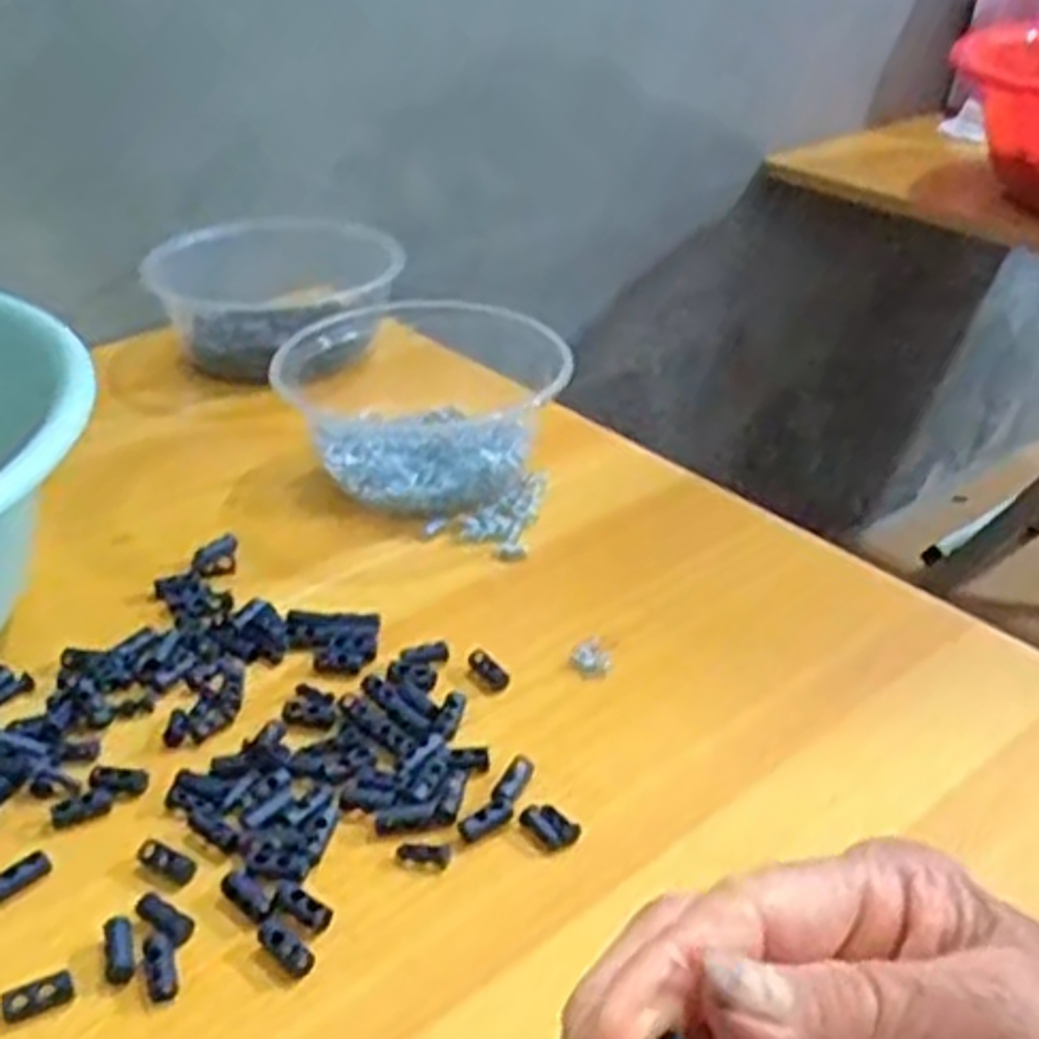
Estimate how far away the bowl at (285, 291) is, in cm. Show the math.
Edges: (140, 265), (405, 265)
Physical size ~ 15.6 cm
Size in pixels = 405 - 140 = 265 px
Focal length ~ 1220 px
Distance from the camera = focal length * physical size / size in pixels = 1220 * 15.6 / 265 = 71.8 cm
